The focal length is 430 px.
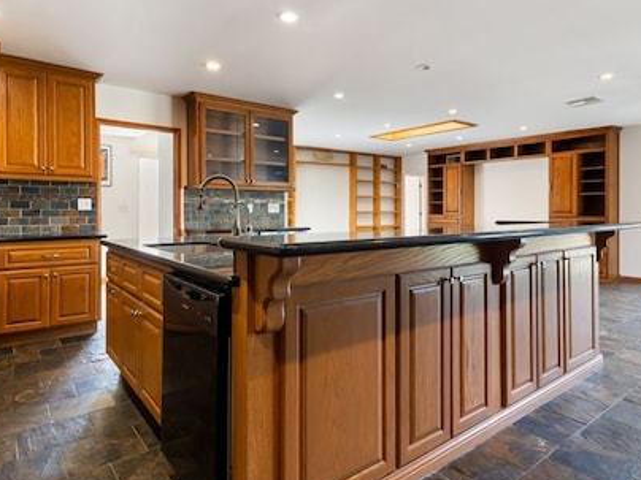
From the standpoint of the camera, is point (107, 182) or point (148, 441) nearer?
point (148, 441)

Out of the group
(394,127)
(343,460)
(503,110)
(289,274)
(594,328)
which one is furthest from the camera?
(394,127)

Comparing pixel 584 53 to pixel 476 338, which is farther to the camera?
pixel 584 53

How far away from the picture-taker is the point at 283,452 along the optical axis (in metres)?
1.45

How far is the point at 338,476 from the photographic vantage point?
159 centimetres

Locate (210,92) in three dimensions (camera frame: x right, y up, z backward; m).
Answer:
(-1.19, 1.63, -4.87)

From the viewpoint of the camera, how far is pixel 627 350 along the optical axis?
3.33m

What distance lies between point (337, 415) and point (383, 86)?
12.4 feet

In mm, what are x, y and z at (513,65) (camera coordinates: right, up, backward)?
(1767, 1592, -3779)

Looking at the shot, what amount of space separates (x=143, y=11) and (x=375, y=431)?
292 centimetres

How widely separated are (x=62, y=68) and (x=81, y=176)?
3.20 ft

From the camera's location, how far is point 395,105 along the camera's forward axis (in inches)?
211

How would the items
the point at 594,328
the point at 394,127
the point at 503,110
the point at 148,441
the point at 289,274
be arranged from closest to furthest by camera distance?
the point at 289,274 → the point at 148,441 → the point at 594,328 → the point at 503,110 → the point at 394,127

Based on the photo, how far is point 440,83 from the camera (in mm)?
4378

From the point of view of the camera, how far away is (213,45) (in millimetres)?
3486

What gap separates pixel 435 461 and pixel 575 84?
4.14 m

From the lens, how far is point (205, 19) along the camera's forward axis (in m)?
3.04

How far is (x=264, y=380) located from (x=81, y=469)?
1213 millimetres

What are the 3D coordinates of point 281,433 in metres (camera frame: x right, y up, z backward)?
(-0.12, -0.63, -1.45)

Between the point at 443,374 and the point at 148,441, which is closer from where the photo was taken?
the point at 443,374

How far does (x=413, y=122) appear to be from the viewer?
6.43m

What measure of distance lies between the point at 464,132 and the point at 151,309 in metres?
6.21

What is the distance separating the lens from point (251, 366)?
140cm
